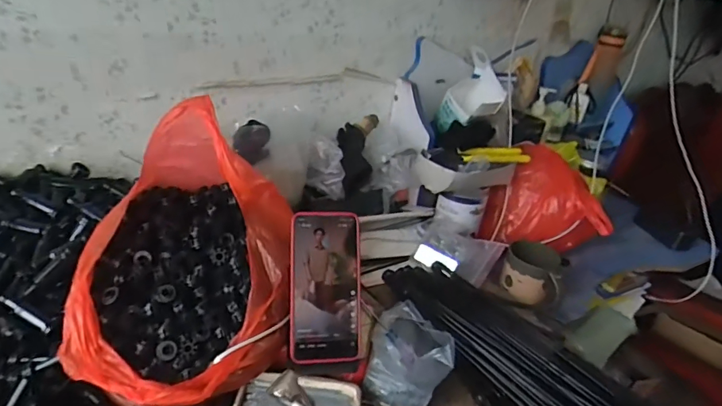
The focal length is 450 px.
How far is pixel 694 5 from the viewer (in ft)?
3.908

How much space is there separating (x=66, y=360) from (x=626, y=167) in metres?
1.279

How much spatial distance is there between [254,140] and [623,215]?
92.1cm

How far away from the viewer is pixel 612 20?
1122 millimetres

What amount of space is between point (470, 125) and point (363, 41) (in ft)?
0.850

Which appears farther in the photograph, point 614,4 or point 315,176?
point 614,4

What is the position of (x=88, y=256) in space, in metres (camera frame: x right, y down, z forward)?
(-0.273, 0.053, 0.447)

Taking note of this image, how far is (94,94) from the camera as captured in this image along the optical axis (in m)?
0.644

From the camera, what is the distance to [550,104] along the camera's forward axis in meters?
1.071

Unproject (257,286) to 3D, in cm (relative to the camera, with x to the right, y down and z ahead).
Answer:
(-11.1, 9.0, 48.3)

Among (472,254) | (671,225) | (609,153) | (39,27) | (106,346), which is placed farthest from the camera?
(609,153)

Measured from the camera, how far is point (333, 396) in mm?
496

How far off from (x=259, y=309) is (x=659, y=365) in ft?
4.350

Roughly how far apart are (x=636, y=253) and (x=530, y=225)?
15.15 inches

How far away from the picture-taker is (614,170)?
1.246m

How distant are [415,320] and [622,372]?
1014 millimetres

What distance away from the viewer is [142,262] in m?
0.470

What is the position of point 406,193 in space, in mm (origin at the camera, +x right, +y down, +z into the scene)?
(93, -19, 914)

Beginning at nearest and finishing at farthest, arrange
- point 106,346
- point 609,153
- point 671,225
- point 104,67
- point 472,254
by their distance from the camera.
1. point 106,346
2. point 104,67
3. point 472,254
4. point 671,225
5. point 609,153

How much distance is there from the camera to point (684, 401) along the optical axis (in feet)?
4.051

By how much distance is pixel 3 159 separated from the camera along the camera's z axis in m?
0.617

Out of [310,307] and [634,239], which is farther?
[634,239]

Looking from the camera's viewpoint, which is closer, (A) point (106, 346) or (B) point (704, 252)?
(A) point (106, 346)
